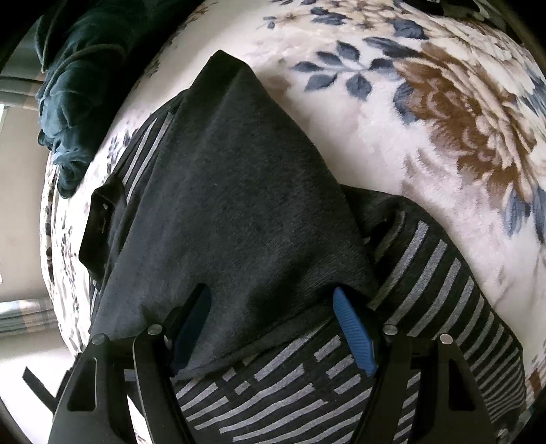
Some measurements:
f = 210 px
(1) Please report the distance between the lens and the dark striped garment seen at (238,212).
Solution: 4.7 inches
(2) Give me the depth of the spot at pixel (324,383).
Solution: 4.0 inches
(3) Work out how far the spot at pixel (210,156) is from the camera's viewpoint.
Solution: 5.1 inches
(4) How far is the spot at pixel (245,233) from me, looking through this camera?
Solution: 4.7 inches
